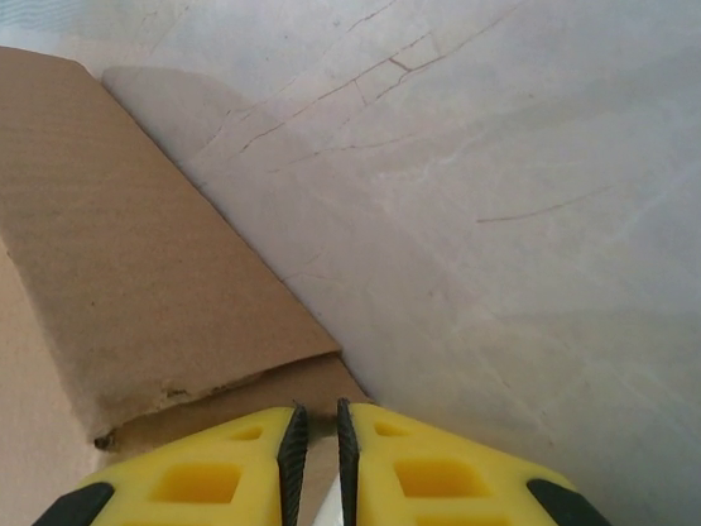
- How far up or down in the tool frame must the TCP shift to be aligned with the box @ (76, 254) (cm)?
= 2.4 up
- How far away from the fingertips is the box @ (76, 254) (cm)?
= 6.0
